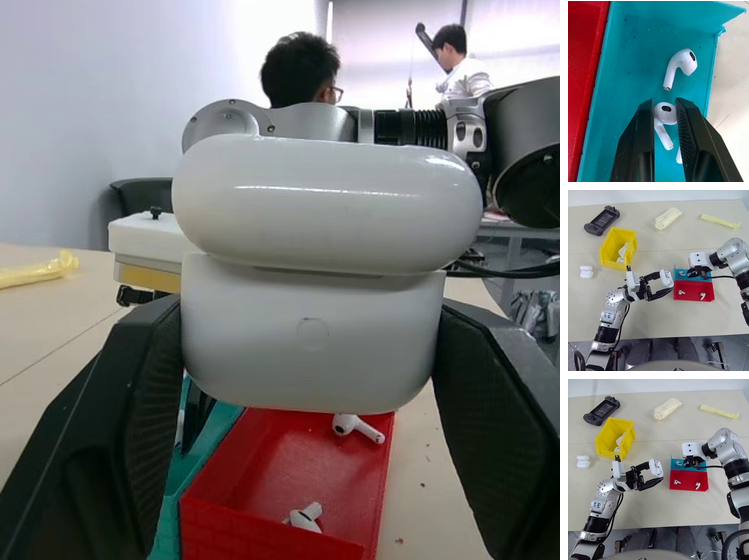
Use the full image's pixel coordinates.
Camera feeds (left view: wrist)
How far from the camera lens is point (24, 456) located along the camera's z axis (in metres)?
0.060

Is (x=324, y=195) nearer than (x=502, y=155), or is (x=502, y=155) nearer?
(x=324, y=195)

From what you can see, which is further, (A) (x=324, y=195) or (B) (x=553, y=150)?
(B) (x=553, y=150)

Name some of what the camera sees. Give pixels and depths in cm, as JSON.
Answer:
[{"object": "white case", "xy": [315, 280], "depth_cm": 8.4}]

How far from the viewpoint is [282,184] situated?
75mm

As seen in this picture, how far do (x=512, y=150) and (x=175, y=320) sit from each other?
0.218m

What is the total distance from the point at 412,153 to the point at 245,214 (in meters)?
0.031

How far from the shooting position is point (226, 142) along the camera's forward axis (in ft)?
0.262

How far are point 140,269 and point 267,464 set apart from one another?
163 mm

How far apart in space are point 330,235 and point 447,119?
0.211 metres

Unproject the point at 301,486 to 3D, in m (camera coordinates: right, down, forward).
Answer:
(0.013, 0.128, 0.282)

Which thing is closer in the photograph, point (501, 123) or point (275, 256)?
point (275, 256)

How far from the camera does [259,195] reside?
0.074m

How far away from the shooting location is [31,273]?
649 mm

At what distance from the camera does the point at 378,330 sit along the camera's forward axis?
0.083 m

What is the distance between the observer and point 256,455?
0.307 meters

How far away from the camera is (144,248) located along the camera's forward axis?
20.6 cm

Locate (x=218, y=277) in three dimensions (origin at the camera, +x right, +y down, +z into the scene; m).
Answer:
(-0.011, 0.000, 0.086)
